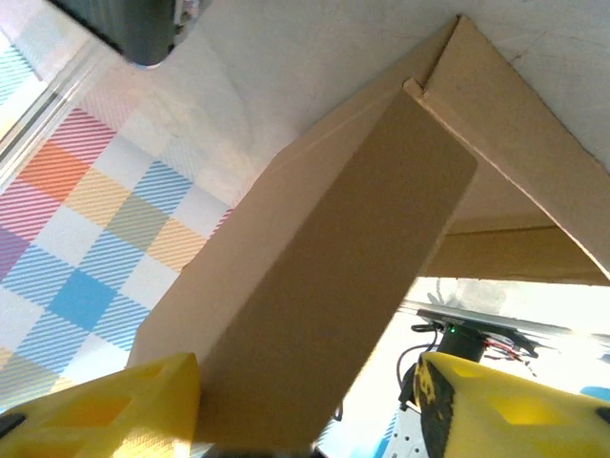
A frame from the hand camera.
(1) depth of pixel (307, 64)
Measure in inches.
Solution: 8.7 inches
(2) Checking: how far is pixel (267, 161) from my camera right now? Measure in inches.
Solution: 15.8 inches
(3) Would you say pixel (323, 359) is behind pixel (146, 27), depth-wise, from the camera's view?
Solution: no
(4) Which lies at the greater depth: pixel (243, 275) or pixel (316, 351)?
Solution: pixel (243, 275)
